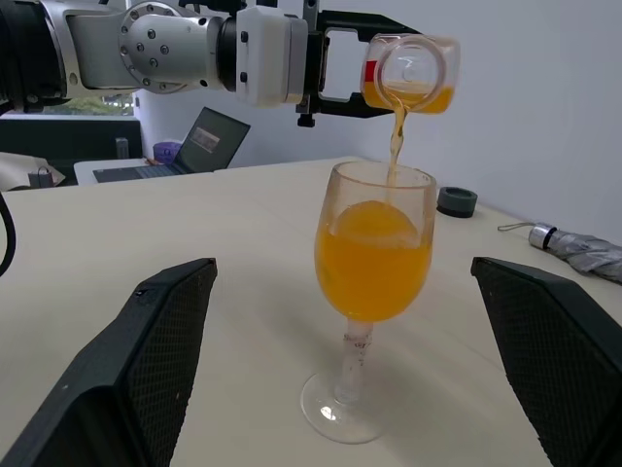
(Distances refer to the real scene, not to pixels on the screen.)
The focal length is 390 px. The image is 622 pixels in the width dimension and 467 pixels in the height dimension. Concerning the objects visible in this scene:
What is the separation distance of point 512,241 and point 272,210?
38.1cm

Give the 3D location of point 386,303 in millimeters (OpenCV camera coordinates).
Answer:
(50, 43, 233)

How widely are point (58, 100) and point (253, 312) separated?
0.775ft

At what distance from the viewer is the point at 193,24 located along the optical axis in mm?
263

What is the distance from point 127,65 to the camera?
0.275 meters

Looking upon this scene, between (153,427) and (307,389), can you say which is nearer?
(153,427)

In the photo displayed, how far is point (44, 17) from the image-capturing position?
0.249m

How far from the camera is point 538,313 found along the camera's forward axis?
7.5 centimetres

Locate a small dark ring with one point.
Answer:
[456, 201]

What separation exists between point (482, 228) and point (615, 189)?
193 mm

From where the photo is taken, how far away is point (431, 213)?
229 millimetres

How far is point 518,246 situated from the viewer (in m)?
0.581

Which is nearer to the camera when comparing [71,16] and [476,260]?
[476,260]

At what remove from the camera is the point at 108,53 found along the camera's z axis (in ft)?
0.894

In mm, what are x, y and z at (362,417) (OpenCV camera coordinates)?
(42, 133, 274)

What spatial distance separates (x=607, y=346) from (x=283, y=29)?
0.220 meters

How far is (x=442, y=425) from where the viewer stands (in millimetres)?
274

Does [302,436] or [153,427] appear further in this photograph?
[302,436]
